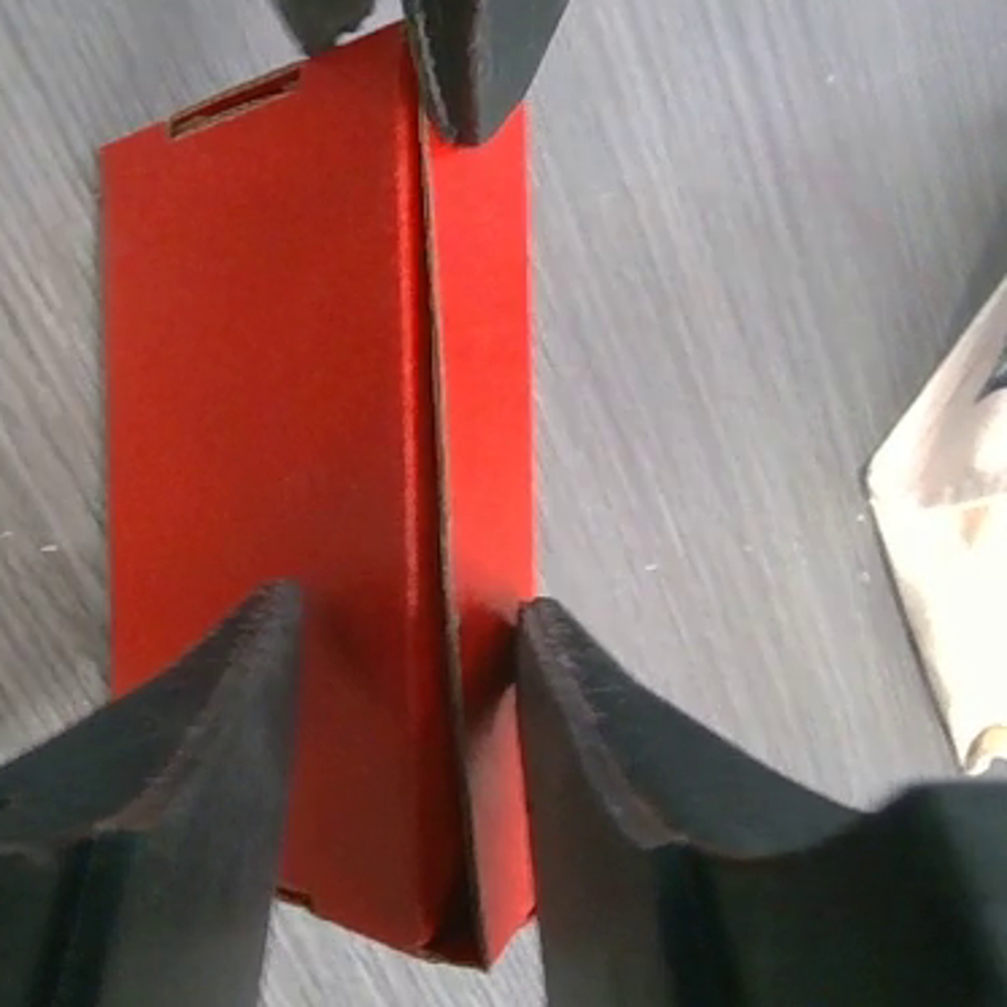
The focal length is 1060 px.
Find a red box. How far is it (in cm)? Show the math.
Location: (319, 325)
Edges: (310, 59), (330, 918)
Span in the image = sqrt((330 - 310)**2 + (918 - 59)**2) = 859 px
Real span ~ 11.7 cm
Depth = focal length * real span / span in the image = 1060 * 11.7 / 859 = 14.4 cm
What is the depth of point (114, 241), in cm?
18.5
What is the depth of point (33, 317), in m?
0.188
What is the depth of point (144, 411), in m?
0.180
